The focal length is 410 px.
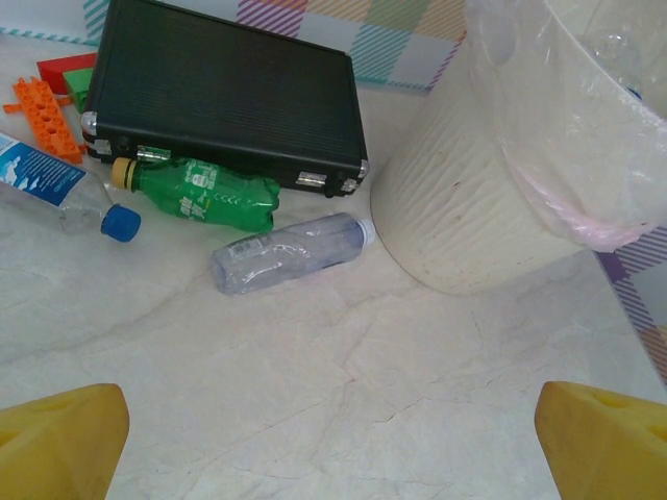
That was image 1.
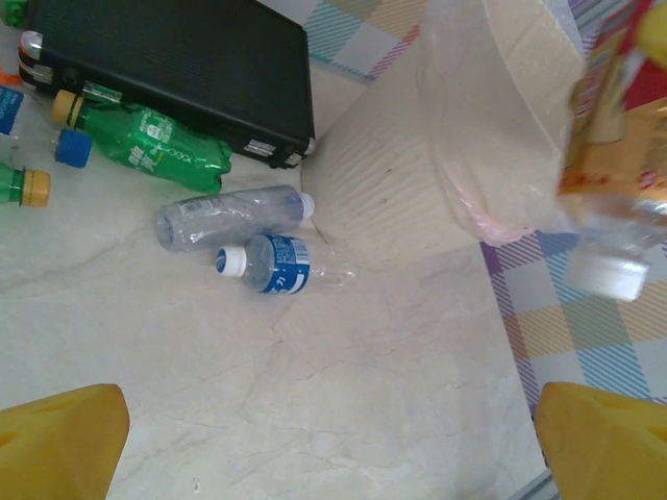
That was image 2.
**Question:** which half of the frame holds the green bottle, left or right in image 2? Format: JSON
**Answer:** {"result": "left"}

